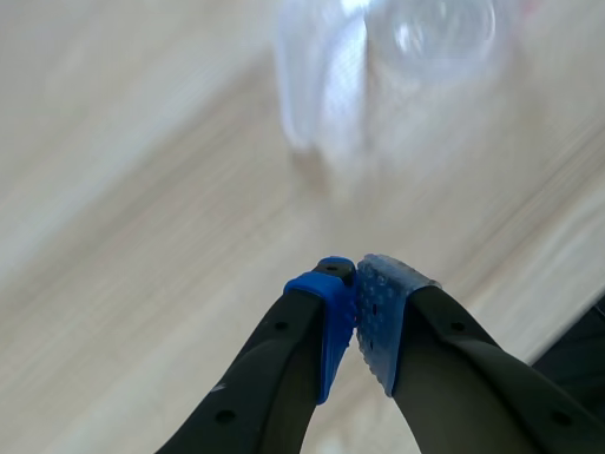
[request] Compute the depth of the empty cup @ <398, 46> in camera coordinates. Report lengths in millimeters. Leave out the unit.
[reply] 242
[request] Depth to pixel <392, 0>, please. Report lengths in millimeters. Leave out the unit.
[reply] 248
[request] Distance from camera: which is greater, pixel <230, 311> or pixel <132, 50>?
[reply] pixel <132, 50>
[request] What's the range from the camera to pixel <599, 31> (millimeters)? Leave out the unit.
[reply] 227
[request] Pixel <333, 452> and pixel <7, 142>: which of them is farther from the lens?
[reply] pixel <7, 142>
